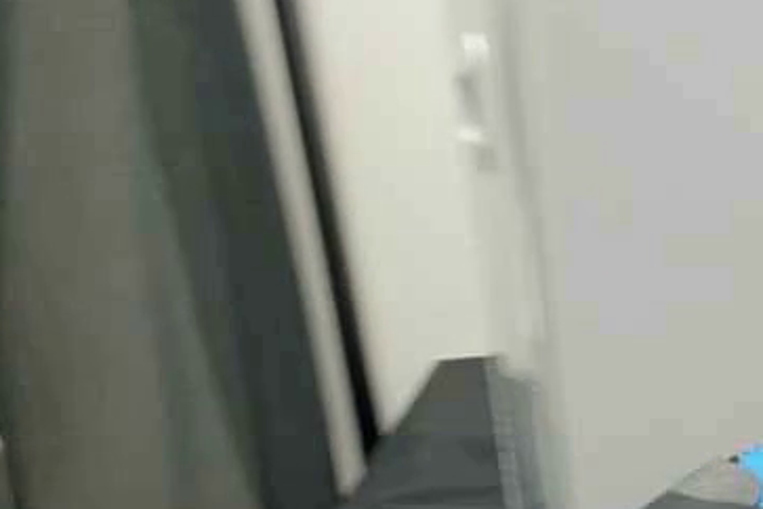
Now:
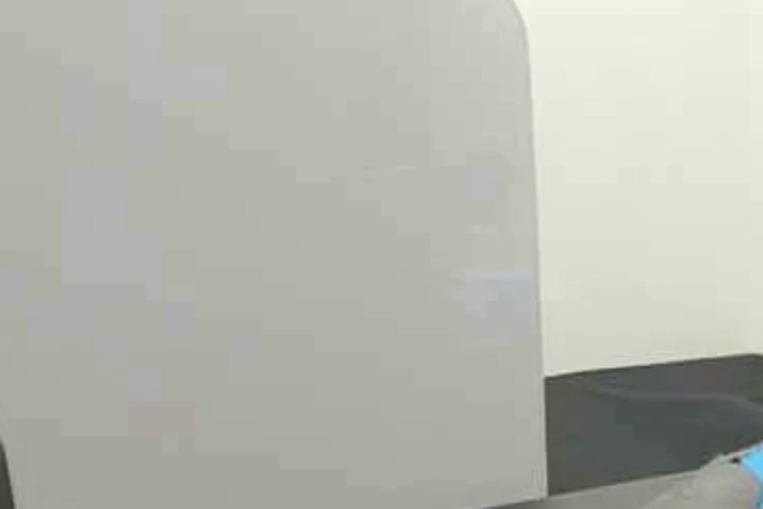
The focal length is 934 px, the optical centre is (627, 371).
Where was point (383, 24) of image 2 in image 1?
out of view
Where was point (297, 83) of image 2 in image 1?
out of view
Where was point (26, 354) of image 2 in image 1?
[732, 357]
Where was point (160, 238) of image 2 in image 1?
out of view
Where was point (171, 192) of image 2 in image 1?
out of view
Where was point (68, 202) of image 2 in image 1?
out of view
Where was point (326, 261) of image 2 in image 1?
out of view
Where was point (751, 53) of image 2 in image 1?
out of view
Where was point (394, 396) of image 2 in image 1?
out of view
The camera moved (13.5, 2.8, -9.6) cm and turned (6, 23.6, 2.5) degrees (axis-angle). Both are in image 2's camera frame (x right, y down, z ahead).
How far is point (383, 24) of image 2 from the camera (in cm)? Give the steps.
In image 1: out of view, so can't triangulate
Depth by eye ≈ 37.2 cm
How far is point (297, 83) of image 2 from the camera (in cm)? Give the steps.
In image 1: out of view, so can't triangulate
Depth by eye ≈ 35.8 cm
